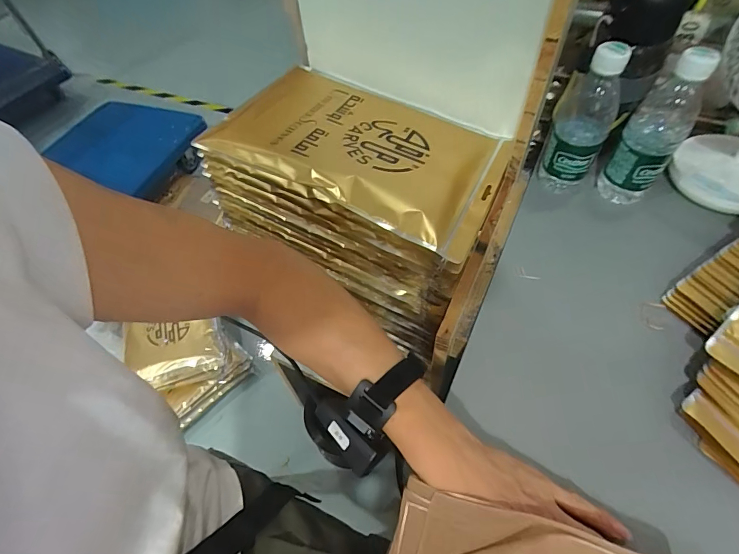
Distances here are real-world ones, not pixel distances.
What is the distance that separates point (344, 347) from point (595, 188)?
42.9 centimetres

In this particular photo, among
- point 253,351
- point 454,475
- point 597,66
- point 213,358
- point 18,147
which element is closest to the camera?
point 18,147

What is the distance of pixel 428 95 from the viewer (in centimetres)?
74.7

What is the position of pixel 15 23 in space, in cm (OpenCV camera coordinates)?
(-162.1, -115.8, 180.8)

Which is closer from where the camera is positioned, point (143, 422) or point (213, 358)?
point (143, 422)

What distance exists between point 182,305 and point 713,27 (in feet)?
2.139

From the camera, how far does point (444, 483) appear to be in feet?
0.979

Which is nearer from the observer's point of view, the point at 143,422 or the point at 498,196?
the point at 143,422

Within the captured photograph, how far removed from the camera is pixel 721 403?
0.350m

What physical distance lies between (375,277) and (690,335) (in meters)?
0.352

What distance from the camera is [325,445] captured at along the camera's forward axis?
2.924 feet

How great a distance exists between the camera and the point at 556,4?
0.372 metres

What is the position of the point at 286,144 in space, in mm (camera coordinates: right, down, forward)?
(-101, -162, 484)

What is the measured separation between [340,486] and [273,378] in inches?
12.89

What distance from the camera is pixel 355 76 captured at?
0.705m

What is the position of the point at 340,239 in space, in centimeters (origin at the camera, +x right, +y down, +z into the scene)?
(-3.7, -4.8, 50.5)

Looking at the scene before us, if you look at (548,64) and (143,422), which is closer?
(143,422)

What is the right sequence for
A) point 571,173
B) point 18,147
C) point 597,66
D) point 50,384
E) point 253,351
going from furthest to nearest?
point 253,351 → point 571,173 → point 597,66 → point 50,384 → point 18,147

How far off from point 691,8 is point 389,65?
388 mm

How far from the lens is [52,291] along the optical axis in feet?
0.680

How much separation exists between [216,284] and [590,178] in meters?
0.502

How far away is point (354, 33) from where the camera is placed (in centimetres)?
53.6

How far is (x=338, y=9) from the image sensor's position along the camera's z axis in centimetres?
47.7
